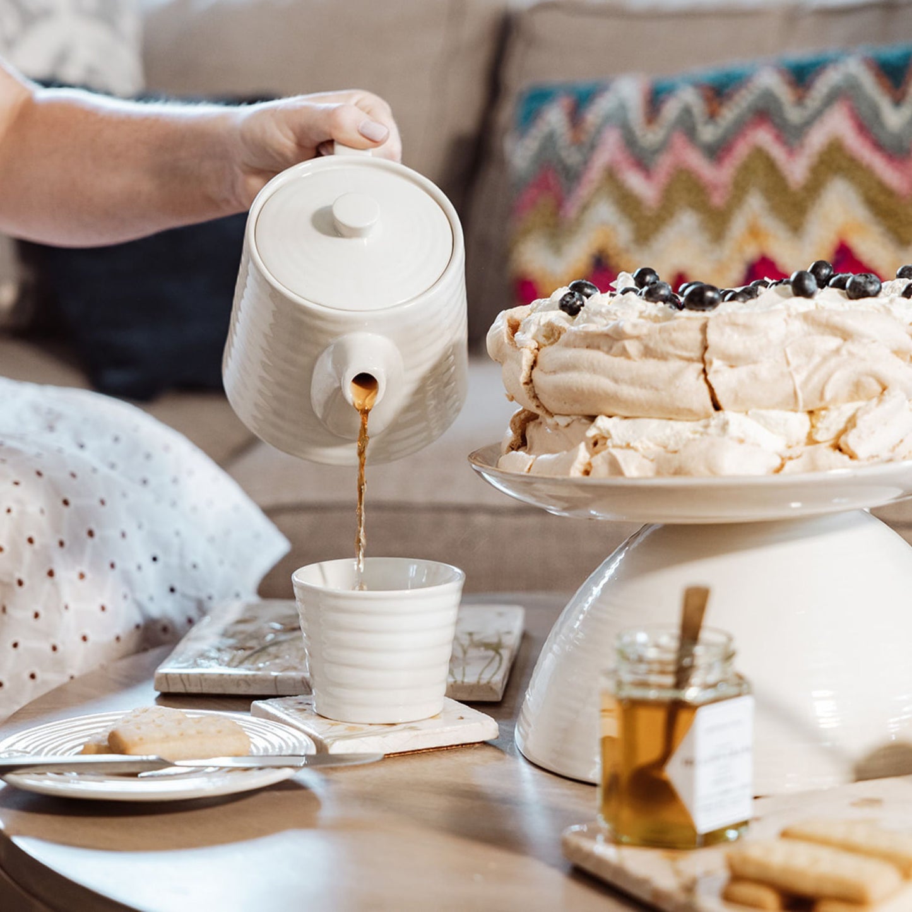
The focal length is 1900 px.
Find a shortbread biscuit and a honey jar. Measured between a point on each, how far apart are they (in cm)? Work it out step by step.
Shortbread biscuit: at (815, 870), depth ≈ 75.4 cm
Honey jar: at (675, 741), depth ≈ 78.2 cm
Difference across the image ≈ 7.0 cm
Depth difference = 78.2 − 75.4 = 2.8 cm
Total distance = √(difference across the image² + depth difference²) = √(7.0² + 2.8²) = 7.5 cm
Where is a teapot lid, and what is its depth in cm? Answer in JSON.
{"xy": [352, 233], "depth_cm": 98.0}
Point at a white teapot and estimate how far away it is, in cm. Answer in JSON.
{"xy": [348, 308], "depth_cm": 97.6}
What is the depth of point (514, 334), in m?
0.96
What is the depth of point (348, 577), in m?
1.01
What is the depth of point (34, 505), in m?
1.26
